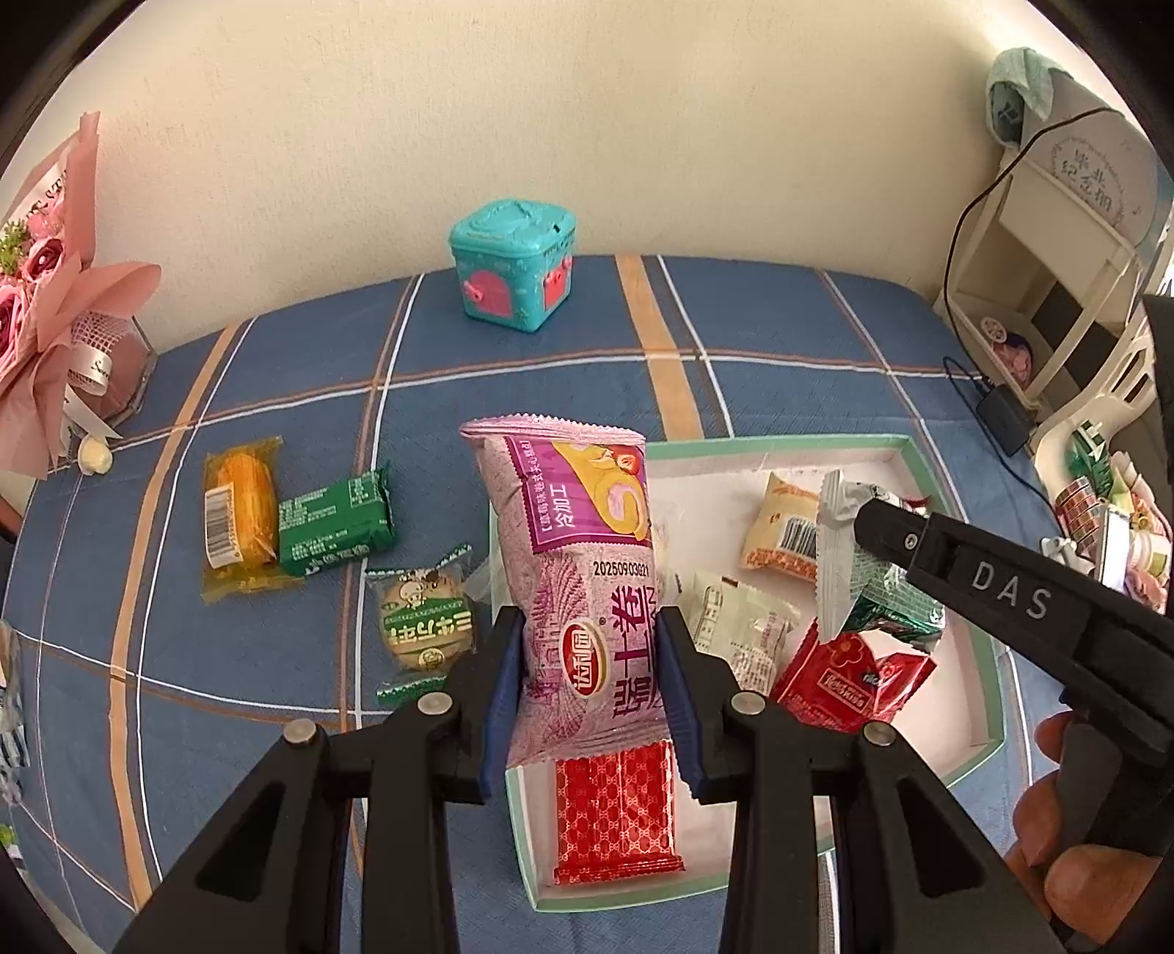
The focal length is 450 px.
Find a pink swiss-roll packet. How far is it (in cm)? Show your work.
Location: (569, 488)
Opposite edges: (510, 591), (654, 570)
Size in pixels = sqrt((654 - 510)**2 + (591 - 570)**2) = 146 px
Physical size ~ 3.8 cm
Depth = focal length * physical size / size in pixels = 450 * 3.8 / 146 = 11.7 cm
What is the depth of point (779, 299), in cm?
37.8
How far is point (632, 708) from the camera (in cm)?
10.8
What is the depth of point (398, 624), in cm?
20.7
